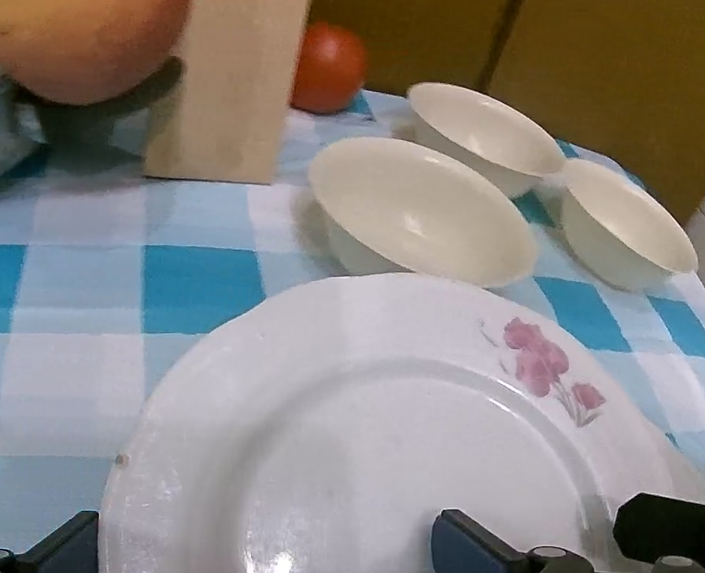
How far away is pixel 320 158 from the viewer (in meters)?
0.28

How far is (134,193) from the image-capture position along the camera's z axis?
291 millimetres

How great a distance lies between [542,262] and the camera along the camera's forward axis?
1.190ft

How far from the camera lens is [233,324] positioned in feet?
0.53

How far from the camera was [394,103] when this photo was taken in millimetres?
471

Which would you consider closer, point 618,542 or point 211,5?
point 618,542

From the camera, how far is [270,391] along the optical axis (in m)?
0.15

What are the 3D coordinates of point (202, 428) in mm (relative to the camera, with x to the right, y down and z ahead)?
(-38, 36, 144)

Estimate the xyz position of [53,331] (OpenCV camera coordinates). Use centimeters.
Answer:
(-11.9, 1.5, 21.4)

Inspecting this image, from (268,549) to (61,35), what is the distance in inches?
6.82

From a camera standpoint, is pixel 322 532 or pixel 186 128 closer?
pixel 322 532

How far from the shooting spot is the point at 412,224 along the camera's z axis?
0.32 m

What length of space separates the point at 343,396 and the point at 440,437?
3.0cm

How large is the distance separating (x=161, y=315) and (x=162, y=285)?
1.8 centimetres

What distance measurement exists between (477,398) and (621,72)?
46.8cm

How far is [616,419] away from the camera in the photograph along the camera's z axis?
171 millimetres

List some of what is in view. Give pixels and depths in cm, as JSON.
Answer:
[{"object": "flowered plate", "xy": [381, 452], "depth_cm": 15.7}, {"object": "apple", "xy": [86, 4], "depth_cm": 16.5}]

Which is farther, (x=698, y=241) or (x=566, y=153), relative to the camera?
(x=698, y=241)
